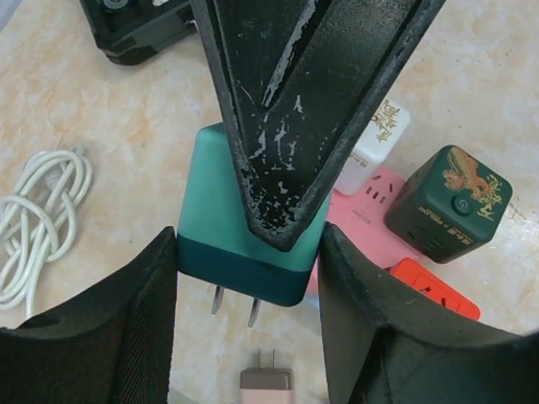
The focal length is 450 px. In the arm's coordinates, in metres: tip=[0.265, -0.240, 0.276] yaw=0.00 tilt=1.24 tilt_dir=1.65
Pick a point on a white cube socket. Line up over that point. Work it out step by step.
White cube socket: pixel (390, 119)
Going straight down, the gripper lands at: (326, 305)
Offset right in the picture ≈ 0.061 m
Offset up in the picture ≈ 0.114 m
Picture right, in the arm's axes = (cos(yaw), sin(yaw)) = (cos(0.00), sin(0.00)) = (1.000, 0.000)
Picture up, in the arm's axes = (-sin(yaw), cos(yaw)) = (0.000, 1.000)
Move = offset right × picture right + offset up × picture up = 0.061 × (1.000, 0.000) + 0.114 × (0.000, 1.000) = (0.061, 0.114) m
New position = tip + move = (0.265, -0.240) + (0.061, 0.114) = (0.326, -0.126) m
Length of the move = √(0.061² + 0.114²) = 0.129 m
Lined up to begin with (within 0.02 m)? 0.129 ≥ 0.02, so no
